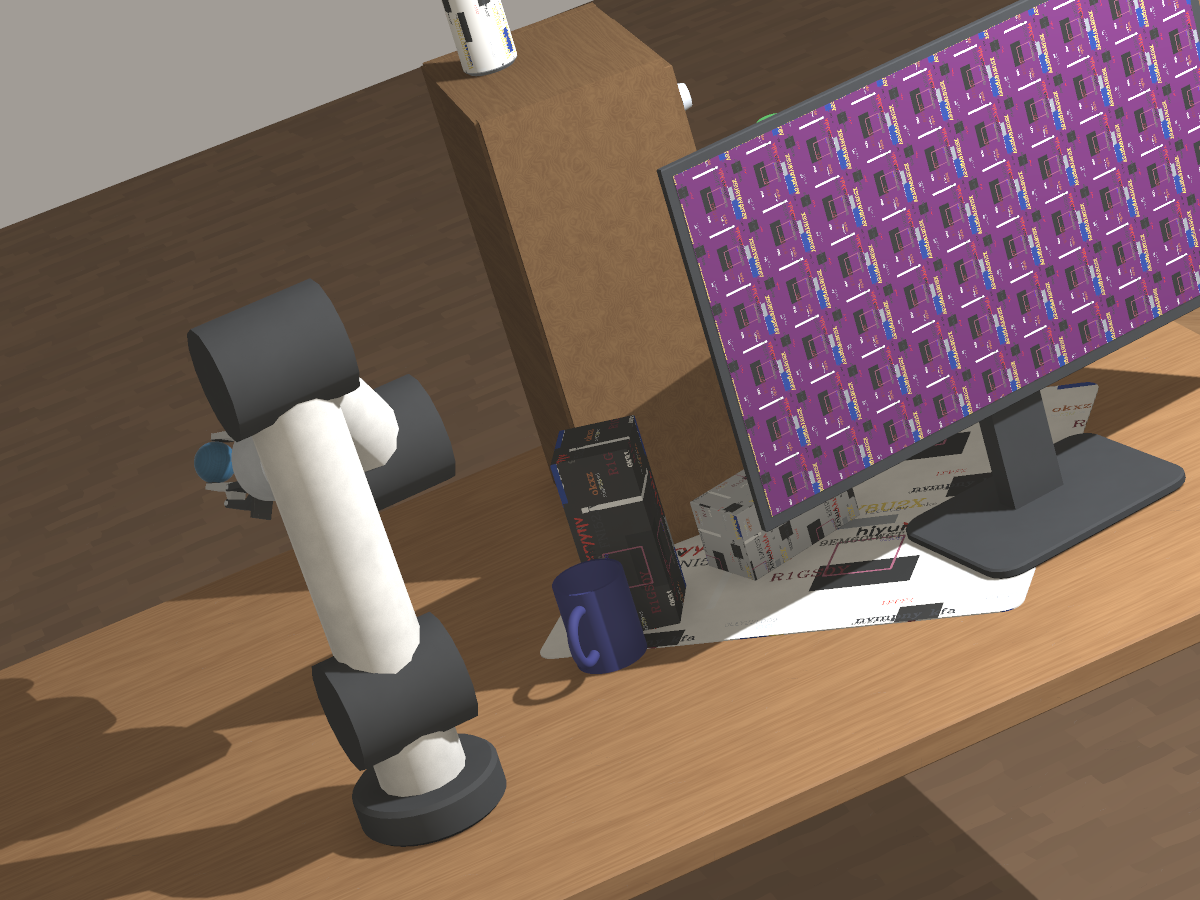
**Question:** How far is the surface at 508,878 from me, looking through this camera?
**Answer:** roughly 2.67 m

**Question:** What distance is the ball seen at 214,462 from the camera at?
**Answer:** roughly 3.06 m

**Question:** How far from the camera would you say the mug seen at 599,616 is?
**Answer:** roughly 2.92 m

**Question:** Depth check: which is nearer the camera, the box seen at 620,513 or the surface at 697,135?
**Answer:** the box seen at 620,513

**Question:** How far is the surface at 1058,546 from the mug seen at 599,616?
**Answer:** roughly 0.41 m

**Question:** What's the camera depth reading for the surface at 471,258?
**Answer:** roughly 6.34 m

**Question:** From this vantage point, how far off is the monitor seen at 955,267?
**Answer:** roughly 2.88 m

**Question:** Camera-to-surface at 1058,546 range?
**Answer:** roughly 2.90 m

